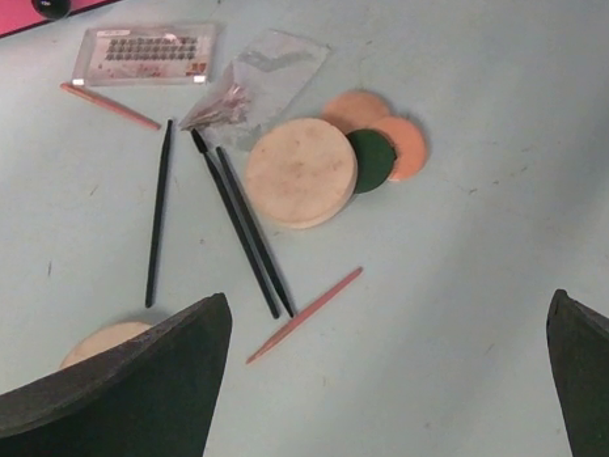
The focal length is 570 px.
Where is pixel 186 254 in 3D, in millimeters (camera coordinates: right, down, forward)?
(-87, 20, 446)

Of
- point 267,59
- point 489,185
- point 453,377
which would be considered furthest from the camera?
point 267,59

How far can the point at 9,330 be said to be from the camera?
17.36 inches

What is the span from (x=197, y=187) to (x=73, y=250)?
0.338ft

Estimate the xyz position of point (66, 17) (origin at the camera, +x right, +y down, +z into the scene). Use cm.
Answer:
(-21.0, -18.9, 54.6)

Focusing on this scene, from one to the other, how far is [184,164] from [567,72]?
0.338m

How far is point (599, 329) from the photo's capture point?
106 millimetres

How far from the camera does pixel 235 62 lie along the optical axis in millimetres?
522

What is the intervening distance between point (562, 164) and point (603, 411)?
1.223 feet

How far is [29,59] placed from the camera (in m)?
0.558

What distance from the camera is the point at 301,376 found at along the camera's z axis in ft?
1.285

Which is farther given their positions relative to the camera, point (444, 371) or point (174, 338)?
point (444, 371)

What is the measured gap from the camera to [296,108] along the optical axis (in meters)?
0.492

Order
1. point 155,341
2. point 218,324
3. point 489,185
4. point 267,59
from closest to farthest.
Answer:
point 155,341 < point 218,324 < point 489,185 < point 267,59

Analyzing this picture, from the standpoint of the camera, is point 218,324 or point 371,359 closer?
point 218,324

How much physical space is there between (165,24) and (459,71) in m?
0.276

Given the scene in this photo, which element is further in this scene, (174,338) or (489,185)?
(489,185)

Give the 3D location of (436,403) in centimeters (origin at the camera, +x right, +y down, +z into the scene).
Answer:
(8.9, 11.8, 36.8)

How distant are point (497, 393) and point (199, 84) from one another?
1.174 ft

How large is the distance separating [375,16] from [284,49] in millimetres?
90

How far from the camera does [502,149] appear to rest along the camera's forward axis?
17.54 inches

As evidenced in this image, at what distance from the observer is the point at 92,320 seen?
434 millimetres

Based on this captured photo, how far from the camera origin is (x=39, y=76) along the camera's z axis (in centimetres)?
54.7
